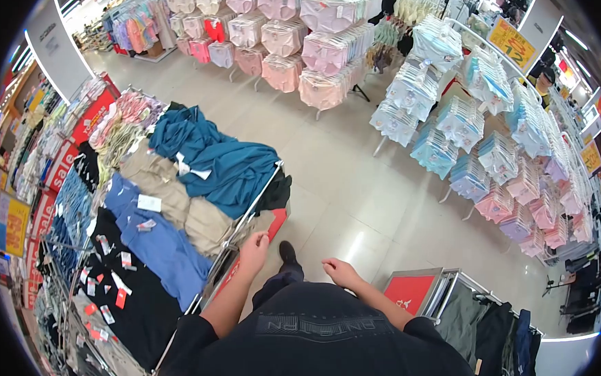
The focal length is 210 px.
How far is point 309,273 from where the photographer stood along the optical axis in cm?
145.0

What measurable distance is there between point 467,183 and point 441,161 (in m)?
0.297

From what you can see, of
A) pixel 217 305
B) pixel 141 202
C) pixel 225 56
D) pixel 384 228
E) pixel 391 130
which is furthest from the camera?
pixel 225 56

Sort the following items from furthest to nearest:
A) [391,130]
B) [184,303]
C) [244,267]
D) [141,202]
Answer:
[391,130], [141,202], [184,303], [244,267]

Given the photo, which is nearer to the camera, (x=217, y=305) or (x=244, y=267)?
(x=217, y=305)

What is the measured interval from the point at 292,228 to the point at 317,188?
401 millimetres

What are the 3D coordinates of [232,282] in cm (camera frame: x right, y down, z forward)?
(-16.8, 23.2, 46.4)

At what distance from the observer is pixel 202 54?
1921mm

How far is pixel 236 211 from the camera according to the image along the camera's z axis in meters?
0.807

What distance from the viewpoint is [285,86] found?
68.92 inches

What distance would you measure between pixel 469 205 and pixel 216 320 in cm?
232.3

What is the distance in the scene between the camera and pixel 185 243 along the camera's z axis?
716 millimetres

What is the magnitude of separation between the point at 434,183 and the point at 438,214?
1.035 feet

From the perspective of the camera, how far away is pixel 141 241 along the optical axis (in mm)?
695

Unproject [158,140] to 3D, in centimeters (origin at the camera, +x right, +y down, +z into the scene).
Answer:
(-65.4, -21.8, 78.9)

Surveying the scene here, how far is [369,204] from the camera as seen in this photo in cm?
172.1

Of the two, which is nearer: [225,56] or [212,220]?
[212,220]

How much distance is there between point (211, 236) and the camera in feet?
2.441

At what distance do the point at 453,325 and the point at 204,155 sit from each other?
129.9 cm

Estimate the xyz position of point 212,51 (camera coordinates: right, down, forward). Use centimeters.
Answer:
(-95.9, -146.7, 178.6)

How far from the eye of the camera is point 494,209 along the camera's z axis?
118.8 centimetres

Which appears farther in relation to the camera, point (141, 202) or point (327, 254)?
point (327, 254)

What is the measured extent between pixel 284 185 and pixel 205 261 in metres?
0.438
